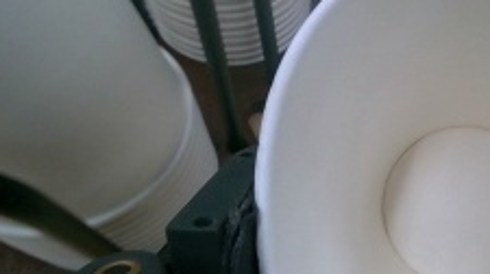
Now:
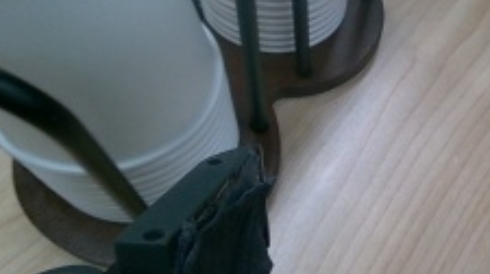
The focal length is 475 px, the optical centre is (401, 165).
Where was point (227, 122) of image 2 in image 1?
[204, 149]
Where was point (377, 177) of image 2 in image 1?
hidden
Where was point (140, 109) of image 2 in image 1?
[110, 158]
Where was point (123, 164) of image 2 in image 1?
[95, 220]
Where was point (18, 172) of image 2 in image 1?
out of view
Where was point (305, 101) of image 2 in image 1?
hidden
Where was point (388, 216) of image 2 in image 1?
hidden
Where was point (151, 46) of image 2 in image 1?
[111, 89]
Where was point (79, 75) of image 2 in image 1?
[34, 134]
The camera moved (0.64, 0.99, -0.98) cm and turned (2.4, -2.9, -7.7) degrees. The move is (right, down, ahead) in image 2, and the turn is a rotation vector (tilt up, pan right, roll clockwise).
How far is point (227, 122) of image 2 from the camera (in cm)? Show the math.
In image 1: (204, 149)
Lens distortion: small
Corrected for the turn = (204, 149) rotated by (-2.4, 2.9, 7.7) degrees = (234, 145)
Shift in y = 145 - 122 = 23 px
Pixels from centre = 145 - 165 = -20 px
Depth = (focal length × move down - pixels from centre × move ahead) / shift = (475 × 0.99 - (-20) × (-0.98)) / 23 = (470.25 - 19.6) / 23 = 450.65 / 23 = 19.6 cm
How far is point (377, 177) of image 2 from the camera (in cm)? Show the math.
In image 1: hidden, so can't triangulate
Estimated depth ≈ 23.1 cm
